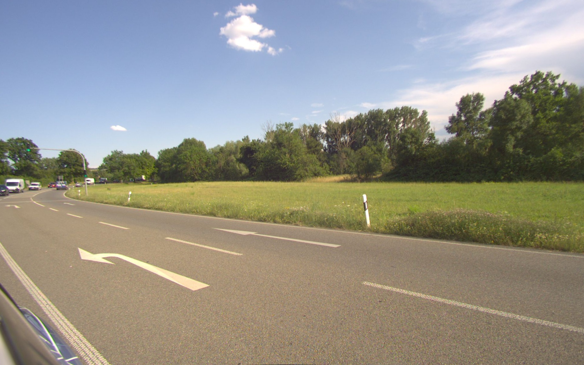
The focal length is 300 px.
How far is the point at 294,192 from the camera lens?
83.7ft

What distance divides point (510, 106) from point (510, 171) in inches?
293

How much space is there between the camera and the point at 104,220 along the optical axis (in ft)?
42.9

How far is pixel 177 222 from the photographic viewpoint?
11.9 metres

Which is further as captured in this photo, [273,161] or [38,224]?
[273,161]

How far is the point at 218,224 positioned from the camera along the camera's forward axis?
36.0ft

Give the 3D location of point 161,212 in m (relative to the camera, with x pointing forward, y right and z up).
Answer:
(17.08, -7.09, -1.68)

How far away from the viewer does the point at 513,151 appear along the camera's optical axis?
3314 centimetres

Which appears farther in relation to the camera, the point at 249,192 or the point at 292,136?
the point at 292,136

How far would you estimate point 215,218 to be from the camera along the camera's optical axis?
42.5ft

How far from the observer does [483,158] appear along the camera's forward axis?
36574 millimetres

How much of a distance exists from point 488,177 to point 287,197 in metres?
26.6

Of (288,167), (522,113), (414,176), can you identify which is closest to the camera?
(522,113)

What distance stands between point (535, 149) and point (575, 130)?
3694 mm

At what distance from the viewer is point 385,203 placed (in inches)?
581

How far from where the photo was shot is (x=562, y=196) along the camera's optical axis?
44.5 feet

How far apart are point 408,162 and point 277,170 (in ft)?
103

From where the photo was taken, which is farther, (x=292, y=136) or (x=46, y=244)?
(x=292, y=136)

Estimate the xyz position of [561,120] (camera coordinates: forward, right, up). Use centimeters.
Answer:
(3317, 2992, 645)

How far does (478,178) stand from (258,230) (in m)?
35.0

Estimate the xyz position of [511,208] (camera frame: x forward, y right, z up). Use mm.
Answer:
(10929, 8081, -932)

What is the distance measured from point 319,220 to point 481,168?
110 ft

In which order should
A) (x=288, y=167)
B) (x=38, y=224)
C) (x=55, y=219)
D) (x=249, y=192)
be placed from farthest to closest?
(x=288, y=167) > (x=249, y=192) > (x=55, y=219) > (x=38, y=224)
